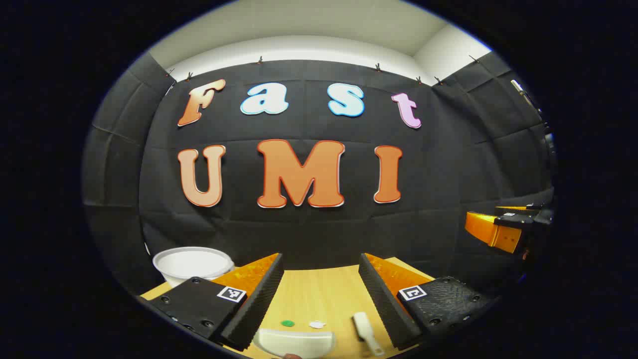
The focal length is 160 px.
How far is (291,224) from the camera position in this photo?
24.45 inches

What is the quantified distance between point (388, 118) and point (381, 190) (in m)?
0.401

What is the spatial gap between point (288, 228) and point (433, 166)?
2.576 ft

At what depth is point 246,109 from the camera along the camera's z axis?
61.0 cm

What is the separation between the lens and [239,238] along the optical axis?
600 mm

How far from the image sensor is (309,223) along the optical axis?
628 millimetres

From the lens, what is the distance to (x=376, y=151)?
664mm

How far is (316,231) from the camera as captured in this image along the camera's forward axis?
629mm

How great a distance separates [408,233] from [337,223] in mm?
390

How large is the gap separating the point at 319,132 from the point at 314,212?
0.370m

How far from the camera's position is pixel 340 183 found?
25.46 inches

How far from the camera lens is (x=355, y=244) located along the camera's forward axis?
65.0cm

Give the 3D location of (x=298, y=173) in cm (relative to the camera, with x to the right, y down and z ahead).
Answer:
(-8.1, -4.0, 62.3)

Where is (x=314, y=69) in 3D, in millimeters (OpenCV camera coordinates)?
(-24, -672, 637)

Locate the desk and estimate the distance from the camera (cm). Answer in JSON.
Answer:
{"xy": [319, 289], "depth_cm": 48.0}
